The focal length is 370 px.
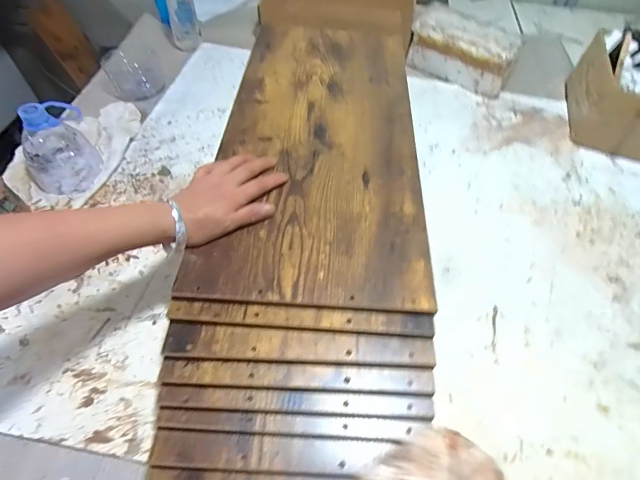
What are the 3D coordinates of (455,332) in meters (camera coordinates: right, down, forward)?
(0.183, 0.124, 0.493)

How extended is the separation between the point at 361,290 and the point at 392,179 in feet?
0.563

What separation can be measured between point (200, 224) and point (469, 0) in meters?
1.163

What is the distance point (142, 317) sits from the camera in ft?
1.647

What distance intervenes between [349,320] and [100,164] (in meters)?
0.546

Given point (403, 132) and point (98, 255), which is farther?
point (403, 132)

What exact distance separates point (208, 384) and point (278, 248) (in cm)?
15.6

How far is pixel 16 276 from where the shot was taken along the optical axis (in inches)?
11.53

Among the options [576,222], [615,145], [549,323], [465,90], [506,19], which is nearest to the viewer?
[549,323]

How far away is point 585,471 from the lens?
0.406 metres

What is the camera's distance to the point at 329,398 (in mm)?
373

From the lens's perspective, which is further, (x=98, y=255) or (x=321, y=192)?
(x=321, y=192)

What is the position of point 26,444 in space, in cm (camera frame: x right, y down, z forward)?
(-31.5, 22.0, 41.8)

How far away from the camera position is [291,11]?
96.6 centimetres

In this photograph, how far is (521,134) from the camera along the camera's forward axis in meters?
0.755

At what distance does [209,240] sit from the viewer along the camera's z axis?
41.8 centimetres

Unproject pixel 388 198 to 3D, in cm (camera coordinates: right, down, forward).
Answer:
(8.7, -5.3, 46.7)

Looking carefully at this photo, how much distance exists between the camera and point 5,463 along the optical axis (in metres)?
0.407

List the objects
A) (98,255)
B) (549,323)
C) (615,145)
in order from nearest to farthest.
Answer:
(98,255) → (549,323) → (615,145)

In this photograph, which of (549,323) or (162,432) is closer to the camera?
(162,432)

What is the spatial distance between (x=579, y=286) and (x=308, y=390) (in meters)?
0.445

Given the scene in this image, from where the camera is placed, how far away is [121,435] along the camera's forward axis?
1.378 feet

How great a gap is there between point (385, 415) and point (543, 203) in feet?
1.622
